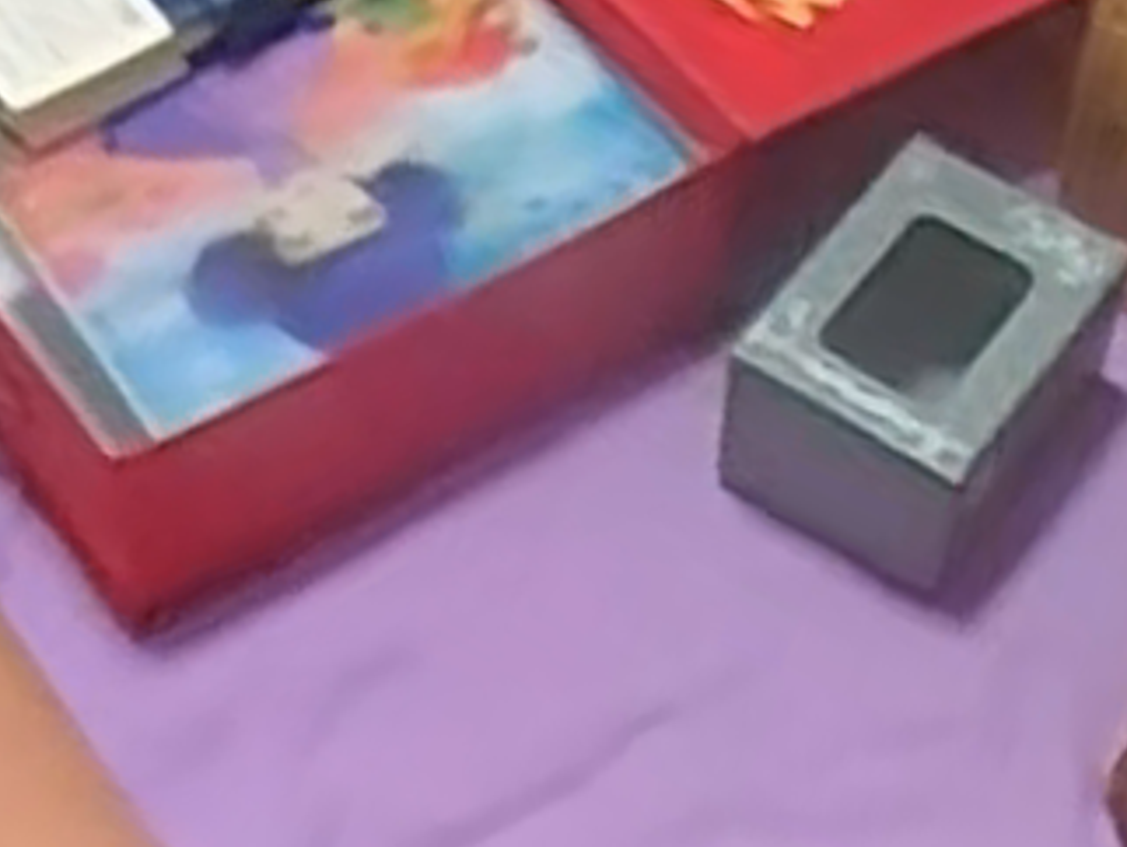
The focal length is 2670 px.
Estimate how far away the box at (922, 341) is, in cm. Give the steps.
Endpoints: (1019, 185), (816, 546)
True size ≈ 13.0 cm
Size in pixels = √((1019 - 816)² + (546 - 185)²) = 414 px
Distance from the camera = focal length × true size / size in pixels = 2670 × 13.0 / 414 = 83.8 cm
